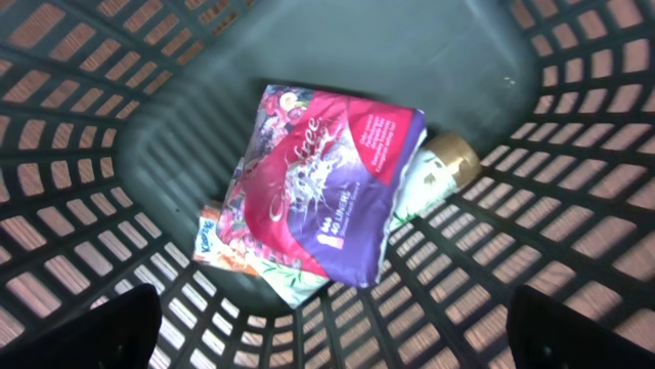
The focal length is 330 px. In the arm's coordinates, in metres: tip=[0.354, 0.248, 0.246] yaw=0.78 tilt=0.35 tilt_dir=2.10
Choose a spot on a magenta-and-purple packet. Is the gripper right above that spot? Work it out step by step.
Magenta-and-purple packet: pixel (322, 185)
Where the gripper would land: (310, 212)
Offset right in the picture: about 0.008 m
Offset up in the picture: about 0.018 m
Picture right, in the arm's axes = (cos(yaw), sin(yaw)) = (cos(0.78), sin(0.78)) = (0.711, 0.703)
Picture up, in the arm's axes = (-sin(yaw), cos(yaw)) = (-0.703, 0.711)
Move = offset right * picture right + offset up * picture up = 0.008 * (0.711, 0.703) + 0.018 * (-0.703, 0.711) = (-0.007, 0.018) m
Target = tip + move = (0.354, 0.248) + (-0.007, 0.018) = (0.347, 0.266) m
Length of the move = sqrt((-0.007)^2 + 0.018^2) = 0.019 m
Lined up (within 0.02 m)? 0.019 < 0.02, so yes
